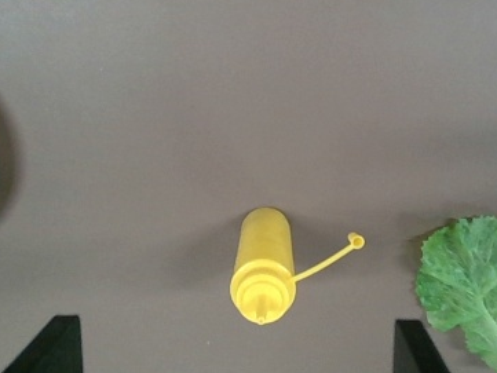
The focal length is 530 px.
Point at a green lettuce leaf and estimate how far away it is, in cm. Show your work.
Pixel: (474, 259)
Opposite edges: (468, 219), (479, 356)
Size in pixels = sqrt((479 - 468)^2 + (356 - 219)^2) = 137 px
Real size ≈ 14.0 cm
Distance = focal length * real size / size in pixels = 530 * 14.0 / 137 = 54.2 cm
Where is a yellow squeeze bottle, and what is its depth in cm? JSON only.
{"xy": [263, 280], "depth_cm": 37.5}
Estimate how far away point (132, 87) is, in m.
0.496
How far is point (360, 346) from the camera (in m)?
0.545
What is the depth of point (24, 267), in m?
0.525
